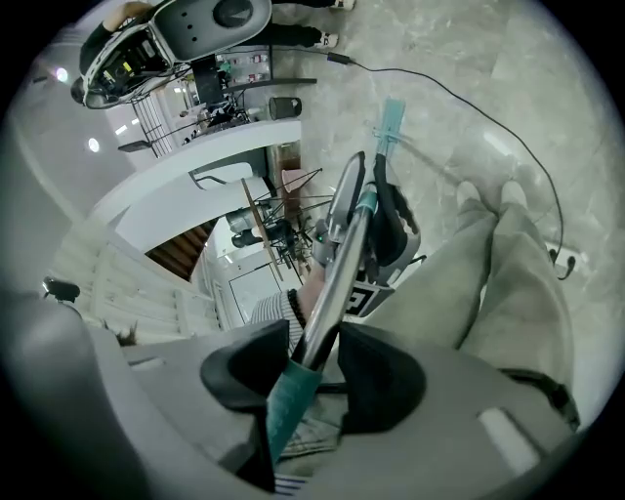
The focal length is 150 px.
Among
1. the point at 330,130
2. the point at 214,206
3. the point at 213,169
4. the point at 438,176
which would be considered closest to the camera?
the point at 438,176

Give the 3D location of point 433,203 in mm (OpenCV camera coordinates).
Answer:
(570, -214, 573)

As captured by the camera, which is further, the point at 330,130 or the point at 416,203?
the point at 330,130

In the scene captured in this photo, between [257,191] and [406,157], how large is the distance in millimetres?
2016

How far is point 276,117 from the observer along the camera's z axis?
1150mm

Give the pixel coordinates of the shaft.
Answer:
(327, 292)

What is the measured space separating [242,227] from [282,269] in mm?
1470

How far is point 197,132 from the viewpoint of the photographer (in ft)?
5.727

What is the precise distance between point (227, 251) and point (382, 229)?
5.319 m

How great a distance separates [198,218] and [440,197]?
8.737ft

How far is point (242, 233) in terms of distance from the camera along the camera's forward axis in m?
2.056

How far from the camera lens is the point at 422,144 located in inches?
19.19

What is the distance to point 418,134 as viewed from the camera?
1.567ft

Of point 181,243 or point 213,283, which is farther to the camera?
point 213,283

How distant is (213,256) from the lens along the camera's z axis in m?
4.392

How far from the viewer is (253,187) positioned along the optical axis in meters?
2.067

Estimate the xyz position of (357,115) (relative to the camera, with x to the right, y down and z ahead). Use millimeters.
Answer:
(270, -809, 697)

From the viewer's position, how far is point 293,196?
6.673 ft
